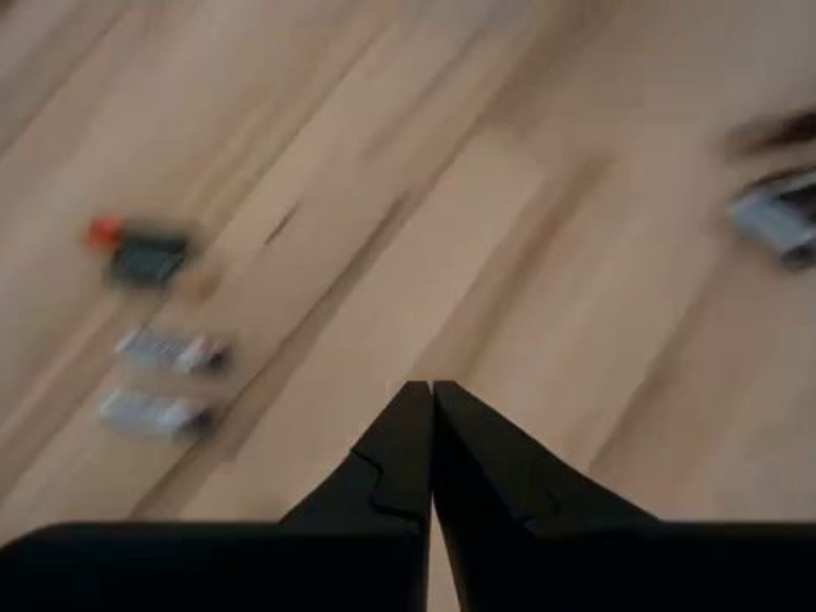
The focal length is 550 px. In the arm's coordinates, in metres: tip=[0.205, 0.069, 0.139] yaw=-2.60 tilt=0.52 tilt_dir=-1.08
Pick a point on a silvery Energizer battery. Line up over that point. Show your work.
Silvery Energizer battery: at (767, 220)
Where the gripper would land: (389, 407)
Error right in the image ≈ 0.184 m
Error up in the image ≈ 0.088 m
Image right, in the arm's axes = (cos(yaw), sin(yaw)) = (cos(-2.60), sin(-2.60)) = (-0.857, -0.516)
Image up, in the arm's axes = (-sin(yaw), cos(yaw)) = (0.516, -0.857)
Move = error right · image right + error up · image up = 0.184 · (-0.857, -0.516) + 0.088 · (0.516, -0.857) = (-0.112, -0.170) m
Goal = tip + move = (0.205, 0.069) + (-0.112, -0.170) = (0.093, -0.101) m
Length of the move = √((-0.112)² + (-0.170)²) = 0.204 m
Lined up to begin with (within 0.02 m)? 0.204 ≥ 0.02, so no
